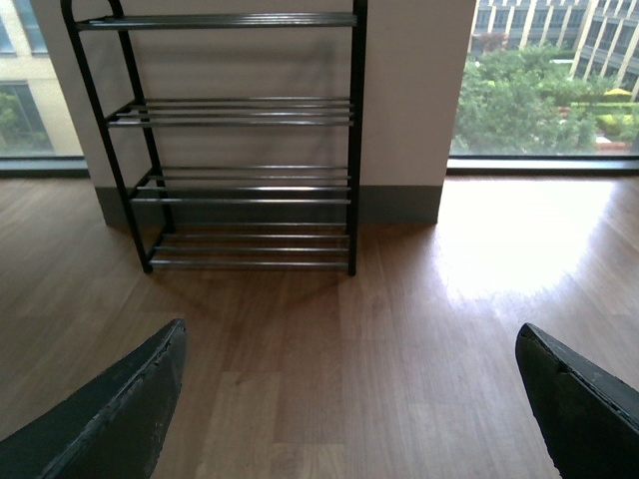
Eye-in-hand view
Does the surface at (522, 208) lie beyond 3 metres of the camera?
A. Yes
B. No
B.
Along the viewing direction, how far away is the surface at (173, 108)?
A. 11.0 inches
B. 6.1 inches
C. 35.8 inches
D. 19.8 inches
C.
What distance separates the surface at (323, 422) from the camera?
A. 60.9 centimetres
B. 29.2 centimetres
A.
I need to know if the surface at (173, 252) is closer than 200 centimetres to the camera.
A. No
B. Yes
B.
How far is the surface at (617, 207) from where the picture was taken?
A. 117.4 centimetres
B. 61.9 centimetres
A.
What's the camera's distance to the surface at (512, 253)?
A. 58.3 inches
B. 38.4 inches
B.
